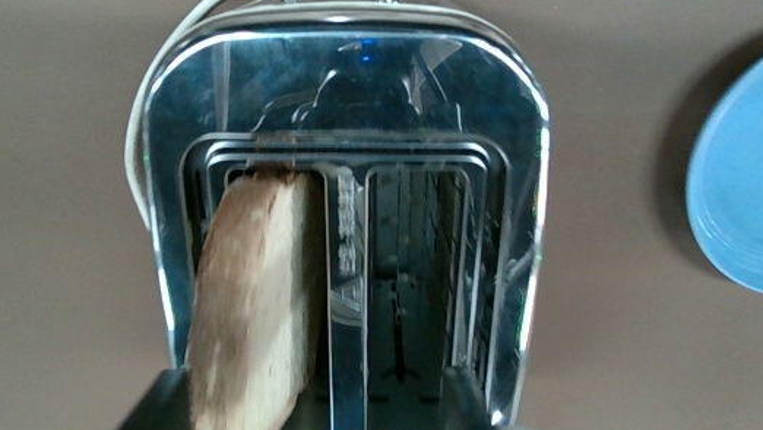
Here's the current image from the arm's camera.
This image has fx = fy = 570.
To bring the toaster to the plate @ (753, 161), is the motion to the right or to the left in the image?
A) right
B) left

A)

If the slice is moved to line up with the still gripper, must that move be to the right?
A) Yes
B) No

A)

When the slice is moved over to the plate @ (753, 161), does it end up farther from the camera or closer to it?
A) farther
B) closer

A)

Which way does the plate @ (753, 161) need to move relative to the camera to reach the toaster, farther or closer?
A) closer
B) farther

A)

